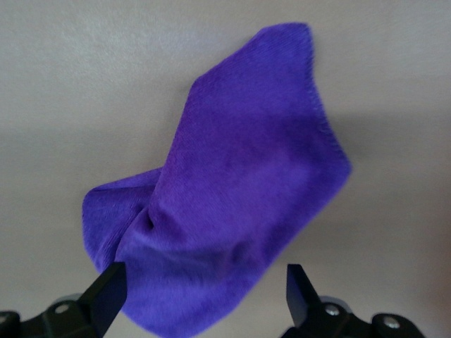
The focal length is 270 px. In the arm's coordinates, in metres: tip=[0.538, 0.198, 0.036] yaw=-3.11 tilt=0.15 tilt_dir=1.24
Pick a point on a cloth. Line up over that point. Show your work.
Cloth: at (196, 225)
Spot straight below the gripper: (211, 258)
Error right in the image: about -0.007 m
Error up in the image: about 0.025 m
Image right, in the arm's axes = (cos(yaw), sin(yaw)) = (cos(-3.11), sin(-3.11)) = (-1.000, -0.032)
Image up, in the arm's axes = (-sin(yaw), cos(yaw)) = (0.032, -1.000)
Move = error right * image right + error up * image up = -0.007 * (-1.000, -0.032) + 0.025 * (0.032, -1.000) = (0.008, -0.025) m
New position = tip + move = (0.538, 0.198) + (0.008, -0.025) = (0.546, 0.173) m
Length of the move = sqrt(0.008^2 + (-0.025)^2) = 0.026 m
Lined up to begin with (within 0.02 m)? 0.026 >= 0.02, so no
